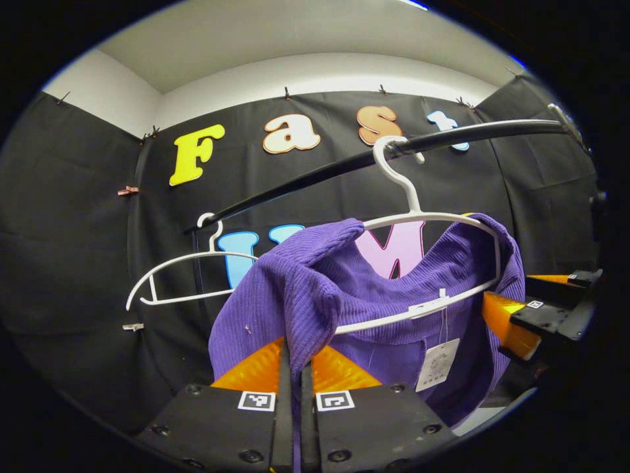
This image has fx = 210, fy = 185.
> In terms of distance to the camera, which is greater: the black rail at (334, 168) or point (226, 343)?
Of the black rail at (334, 168) and point (226, 343), the more distant from the viewpoint is the black rail at (334, 168).
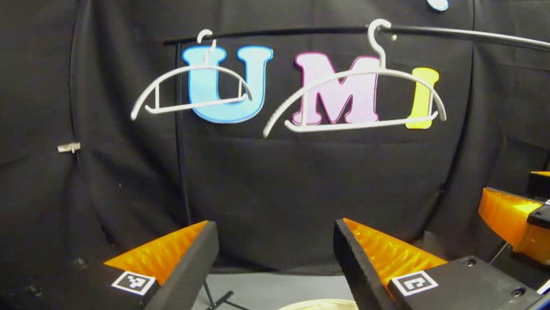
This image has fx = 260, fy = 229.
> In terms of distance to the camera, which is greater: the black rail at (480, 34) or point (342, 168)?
Of the black rail at (480, 34) and point (342, 168), the more distant from the viewpoint is point (342, 168).
